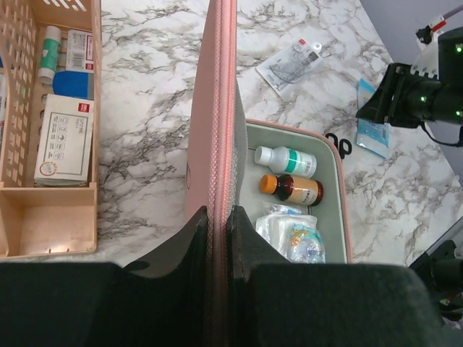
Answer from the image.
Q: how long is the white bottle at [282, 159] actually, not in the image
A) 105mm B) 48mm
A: A) 105mm
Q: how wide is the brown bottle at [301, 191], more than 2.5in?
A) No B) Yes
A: A) No
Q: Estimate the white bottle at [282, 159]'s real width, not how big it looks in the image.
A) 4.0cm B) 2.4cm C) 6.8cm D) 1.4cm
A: A) 4.0cm
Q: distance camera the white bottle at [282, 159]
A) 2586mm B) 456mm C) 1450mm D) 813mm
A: B) 456mm
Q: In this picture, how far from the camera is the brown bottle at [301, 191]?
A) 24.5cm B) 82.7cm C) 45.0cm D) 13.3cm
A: C) 45.0cm
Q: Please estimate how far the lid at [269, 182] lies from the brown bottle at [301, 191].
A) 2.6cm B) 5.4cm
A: B) 5.4cm
